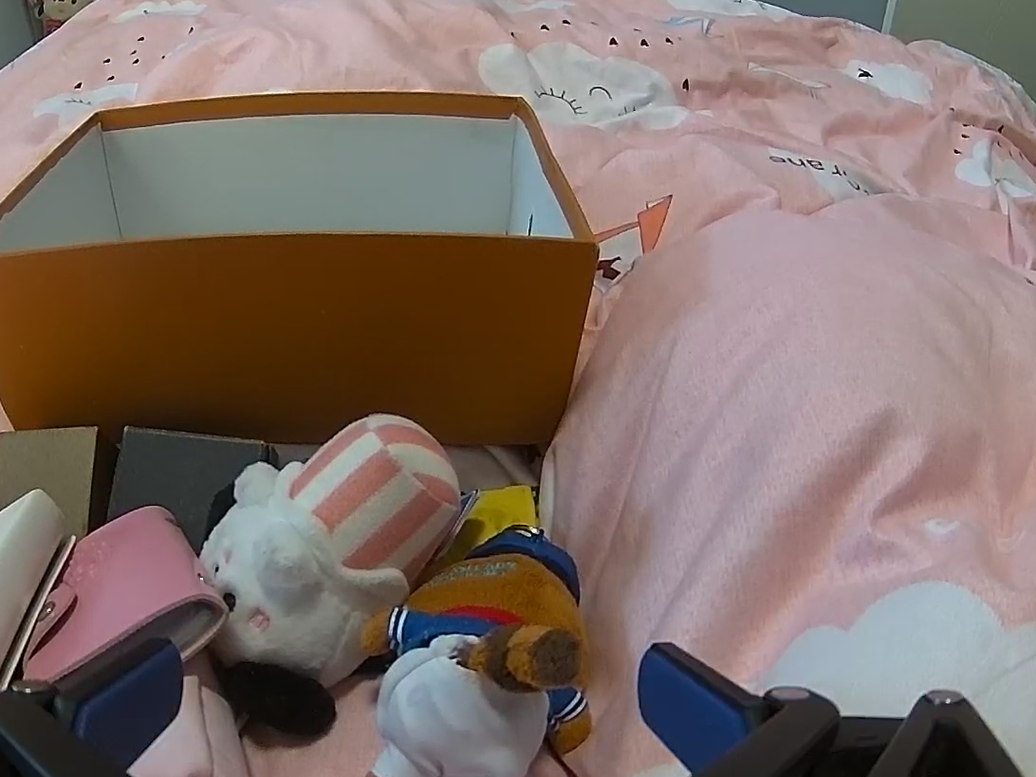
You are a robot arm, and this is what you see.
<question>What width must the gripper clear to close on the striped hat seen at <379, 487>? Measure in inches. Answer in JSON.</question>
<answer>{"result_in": 2.0}</answer>
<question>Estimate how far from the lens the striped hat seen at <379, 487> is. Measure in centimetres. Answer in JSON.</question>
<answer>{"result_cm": 24.3}</answer>
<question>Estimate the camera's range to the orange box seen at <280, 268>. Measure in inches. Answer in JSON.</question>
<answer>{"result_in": 11.5}</answer>
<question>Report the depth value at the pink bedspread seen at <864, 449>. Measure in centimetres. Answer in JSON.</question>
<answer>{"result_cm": 20.8}</answer>
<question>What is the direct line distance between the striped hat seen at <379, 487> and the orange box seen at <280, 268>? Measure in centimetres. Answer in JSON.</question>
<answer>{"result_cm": 11.4}</answer>
